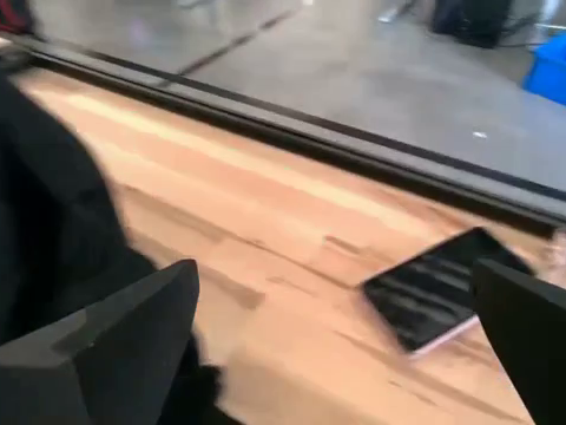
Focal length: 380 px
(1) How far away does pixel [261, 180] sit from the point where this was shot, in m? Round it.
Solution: 0.43 m
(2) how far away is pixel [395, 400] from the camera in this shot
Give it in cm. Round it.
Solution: 26 cm
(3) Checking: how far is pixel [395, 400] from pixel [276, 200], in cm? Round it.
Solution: 22 cm
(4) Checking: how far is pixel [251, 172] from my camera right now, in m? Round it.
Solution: 0.44 m
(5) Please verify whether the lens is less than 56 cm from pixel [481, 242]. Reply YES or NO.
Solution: YES
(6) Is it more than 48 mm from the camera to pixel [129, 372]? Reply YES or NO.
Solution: YES
